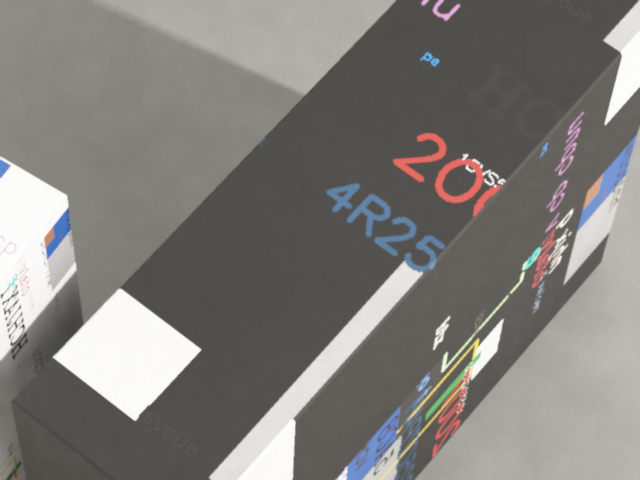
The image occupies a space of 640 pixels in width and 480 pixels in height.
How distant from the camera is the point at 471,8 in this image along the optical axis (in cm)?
68.5

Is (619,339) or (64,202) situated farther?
(619,339)

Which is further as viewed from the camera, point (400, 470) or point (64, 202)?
point (400, 470)

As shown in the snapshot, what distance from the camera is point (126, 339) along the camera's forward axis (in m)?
0.633

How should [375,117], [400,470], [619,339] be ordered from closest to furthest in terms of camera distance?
[375,117] → [400,470] → [619,339]

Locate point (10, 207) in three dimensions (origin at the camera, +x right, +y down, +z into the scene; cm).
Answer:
(-7.9, -0.8, 62.1)

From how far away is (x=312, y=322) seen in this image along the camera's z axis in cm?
63.7

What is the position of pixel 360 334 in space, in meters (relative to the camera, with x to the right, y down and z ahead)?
(0.011, 0.025, 0.636)

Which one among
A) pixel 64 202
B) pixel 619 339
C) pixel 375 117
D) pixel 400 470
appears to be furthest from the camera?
pixel 619 339

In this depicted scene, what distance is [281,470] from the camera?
0.643 meters

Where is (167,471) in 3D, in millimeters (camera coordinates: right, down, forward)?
(-39, 59, 616)

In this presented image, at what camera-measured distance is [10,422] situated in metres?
0.678

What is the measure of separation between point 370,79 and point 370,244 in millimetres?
52

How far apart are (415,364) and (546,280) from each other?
9.5 centimetres

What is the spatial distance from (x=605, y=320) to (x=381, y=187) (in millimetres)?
192

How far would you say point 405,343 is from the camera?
0.672 metres

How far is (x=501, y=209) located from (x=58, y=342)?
12.9cm

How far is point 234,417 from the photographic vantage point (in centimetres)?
62.4

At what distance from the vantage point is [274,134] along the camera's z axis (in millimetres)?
664

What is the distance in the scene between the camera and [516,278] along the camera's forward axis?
2.427 ft

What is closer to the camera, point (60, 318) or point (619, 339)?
point (60, 318)

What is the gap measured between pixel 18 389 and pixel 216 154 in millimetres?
202

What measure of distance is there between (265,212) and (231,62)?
22.5 centimetres
